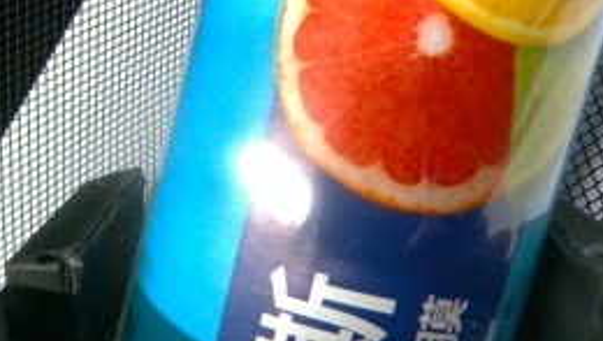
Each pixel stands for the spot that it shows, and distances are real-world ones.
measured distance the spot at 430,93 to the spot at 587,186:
12.3 cm.
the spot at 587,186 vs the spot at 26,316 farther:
The spot at 587,186.
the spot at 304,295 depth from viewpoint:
5.2 cm.
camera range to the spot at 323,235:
5.1 cm.
